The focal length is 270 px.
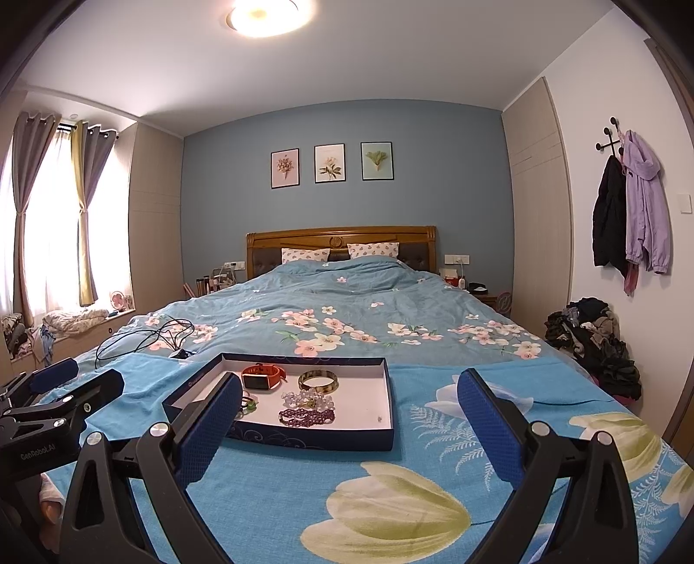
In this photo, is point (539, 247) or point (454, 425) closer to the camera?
point (454, 425)

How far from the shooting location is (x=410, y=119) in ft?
6.911

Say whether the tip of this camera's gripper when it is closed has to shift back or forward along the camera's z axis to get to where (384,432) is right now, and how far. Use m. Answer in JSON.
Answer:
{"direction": "forward", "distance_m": 0.118}

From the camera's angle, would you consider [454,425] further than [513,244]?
No

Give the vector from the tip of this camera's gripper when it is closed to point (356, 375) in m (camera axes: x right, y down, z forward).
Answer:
(0.012, 0.086, 0.294)

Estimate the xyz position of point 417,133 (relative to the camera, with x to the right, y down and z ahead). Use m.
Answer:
(0.666, -1.598, 2.135)

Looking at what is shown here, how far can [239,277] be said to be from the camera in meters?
2.571

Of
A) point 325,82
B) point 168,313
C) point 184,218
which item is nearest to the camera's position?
point 168,313

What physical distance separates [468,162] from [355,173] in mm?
1113

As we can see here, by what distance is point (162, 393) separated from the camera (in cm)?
33.5

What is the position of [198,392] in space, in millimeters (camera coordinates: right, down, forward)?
(-236, 144, 353)

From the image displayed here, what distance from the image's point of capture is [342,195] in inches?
92.05

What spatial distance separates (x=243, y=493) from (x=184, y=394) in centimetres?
19.8

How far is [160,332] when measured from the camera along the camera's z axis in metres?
0.875

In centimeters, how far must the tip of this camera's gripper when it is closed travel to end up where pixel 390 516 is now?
15.3

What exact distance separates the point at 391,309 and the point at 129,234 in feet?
7.857

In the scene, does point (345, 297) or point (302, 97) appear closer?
point (345, 297)

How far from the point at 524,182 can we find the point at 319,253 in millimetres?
2020

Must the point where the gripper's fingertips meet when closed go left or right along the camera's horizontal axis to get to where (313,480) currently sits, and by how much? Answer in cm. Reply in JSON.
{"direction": "left", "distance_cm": 3.5}

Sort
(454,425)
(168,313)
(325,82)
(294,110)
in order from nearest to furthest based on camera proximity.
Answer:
(454,425), (168,313), (325,82), (294,110)

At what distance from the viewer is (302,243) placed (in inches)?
93.37

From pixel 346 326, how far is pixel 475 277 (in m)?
1.915

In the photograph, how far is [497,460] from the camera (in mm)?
67

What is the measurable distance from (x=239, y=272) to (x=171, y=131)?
1917 millimetres

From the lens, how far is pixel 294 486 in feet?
0.669

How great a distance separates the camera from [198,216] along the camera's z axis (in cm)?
251.2

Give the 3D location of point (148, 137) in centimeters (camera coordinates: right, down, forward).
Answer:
(-204.0, -166.8, 175.3)
